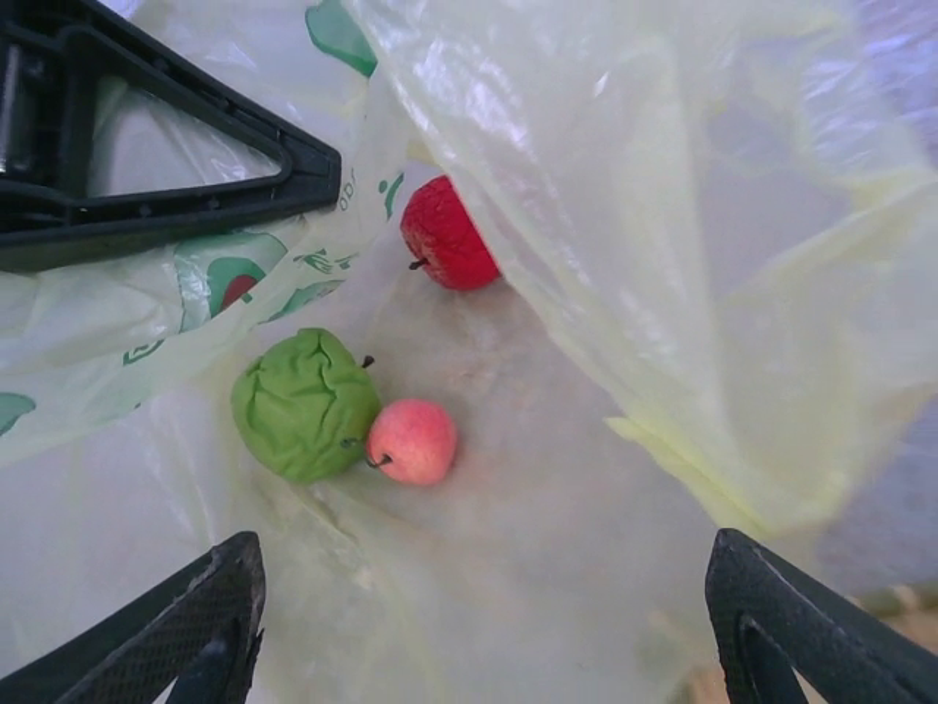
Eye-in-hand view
Query: fingertips—the red fruit at x=447, y=235 distance?
[1] 12 centimetres
[2] 24 centimetres
Result: [2]
Query: For the pink-red fruit at x=412, y=440, what's the left/right correction for the gripper?
[1] right 3 centimetres
[2] left 3 centimetres
Result: [2]
Query: how far the green fruit at x=304, y=404 from gripper fingers
[1] 18 centimetres
[2] 13 centimetres
[3] 9 centimetres
[4] 7 centimetres
Result: [1]
Query: Distance from the jaw tips to the pink-red fruit at x=412, y=440 along the approach axis?
[1] 15 centimetres
[2] 10 centimetres
Result: [1]
